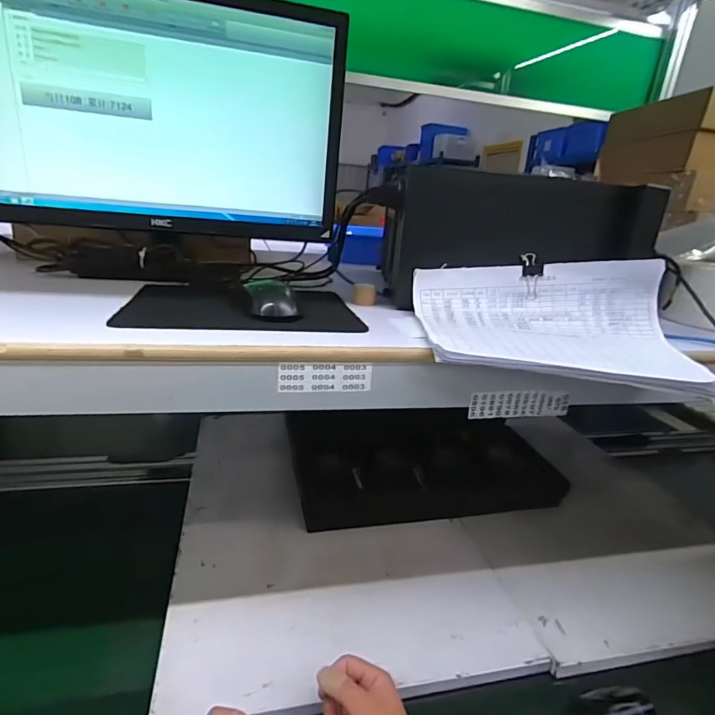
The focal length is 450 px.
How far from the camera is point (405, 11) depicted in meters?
1.981

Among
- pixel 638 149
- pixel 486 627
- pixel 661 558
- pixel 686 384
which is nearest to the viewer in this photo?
pixel 686 384

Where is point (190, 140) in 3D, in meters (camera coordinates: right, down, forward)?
(-0.238, -0.310, 0.640)

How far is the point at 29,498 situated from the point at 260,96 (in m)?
0.681

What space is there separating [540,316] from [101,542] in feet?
2.426

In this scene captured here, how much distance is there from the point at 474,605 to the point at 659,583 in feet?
1.157

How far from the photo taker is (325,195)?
0.701 metres

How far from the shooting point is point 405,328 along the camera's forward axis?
51.1cm

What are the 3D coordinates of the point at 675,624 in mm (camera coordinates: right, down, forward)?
(441, 370, 642)

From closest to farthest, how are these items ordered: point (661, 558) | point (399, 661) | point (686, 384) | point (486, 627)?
point (686, 384)
point (399, 661)
point (486, 627)
point (661, 558)

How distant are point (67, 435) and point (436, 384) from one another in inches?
31.26

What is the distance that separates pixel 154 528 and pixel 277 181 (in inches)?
23.99

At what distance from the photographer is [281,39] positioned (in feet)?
1.966

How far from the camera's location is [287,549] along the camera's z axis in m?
0.693

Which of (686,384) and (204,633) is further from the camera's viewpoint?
(204,633)

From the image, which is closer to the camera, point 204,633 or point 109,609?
point 204,633

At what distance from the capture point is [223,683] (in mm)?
510

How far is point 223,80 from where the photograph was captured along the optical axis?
617mm

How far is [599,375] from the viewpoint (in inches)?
17.13

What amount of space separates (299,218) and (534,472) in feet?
2.048

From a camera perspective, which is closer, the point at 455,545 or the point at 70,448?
the point at 455,545

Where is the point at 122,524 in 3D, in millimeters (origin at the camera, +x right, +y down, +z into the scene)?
(-390, 275, 746)

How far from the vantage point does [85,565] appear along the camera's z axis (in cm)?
69.7
